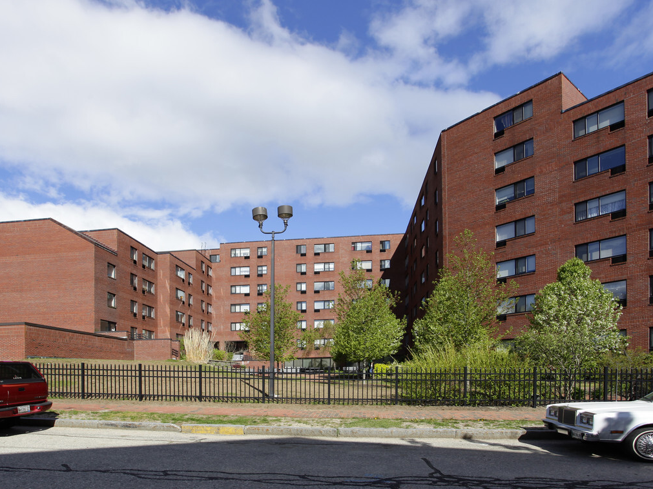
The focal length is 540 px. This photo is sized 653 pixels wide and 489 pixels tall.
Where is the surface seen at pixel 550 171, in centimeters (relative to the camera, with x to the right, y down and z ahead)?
(1415, -459, 3478)

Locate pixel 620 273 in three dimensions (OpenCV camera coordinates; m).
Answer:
(16.32, 1.64, 30.74)

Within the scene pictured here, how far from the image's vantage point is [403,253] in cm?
7136

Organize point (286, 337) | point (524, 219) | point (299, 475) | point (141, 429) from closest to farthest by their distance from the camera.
point (299, 475)
point (141, 429)
point (524, 219)
point (286, 337)

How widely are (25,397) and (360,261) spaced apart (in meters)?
66.9

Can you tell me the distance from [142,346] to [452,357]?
117 ft

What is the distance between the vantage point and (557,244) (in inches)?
1332

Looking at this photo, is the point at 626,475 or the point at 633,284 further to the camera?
the point at 633,284

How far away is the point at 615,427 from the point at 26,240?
149 feet

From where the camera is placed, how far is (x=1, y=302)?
42.6 m

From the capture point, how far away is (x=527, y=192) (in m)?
36.1

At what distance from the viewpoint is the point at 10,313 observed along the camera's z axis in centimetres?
4248

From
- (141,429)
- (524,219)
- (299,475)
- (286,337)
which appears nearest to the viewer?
(299,475)

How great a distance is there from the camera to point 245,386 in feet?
63.4

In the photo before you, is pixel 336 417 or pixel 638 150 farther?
pixel 638 150

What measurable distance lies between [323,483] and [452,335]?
63.0 ft

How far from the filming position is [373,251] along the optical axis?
77.0 m

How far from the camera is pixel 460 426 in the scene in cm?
1159

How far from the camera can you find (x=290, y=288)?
76.5 meters

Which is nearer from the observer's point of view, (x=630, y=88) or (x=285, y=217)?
(x=285, y=217)

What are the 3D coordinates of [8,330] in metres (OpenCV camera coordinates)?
(-16.88, 4.57, 27.95)

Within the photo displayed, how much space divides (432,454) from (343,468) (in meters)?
1.93

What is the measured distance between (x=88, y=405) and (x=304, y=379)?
234 inches
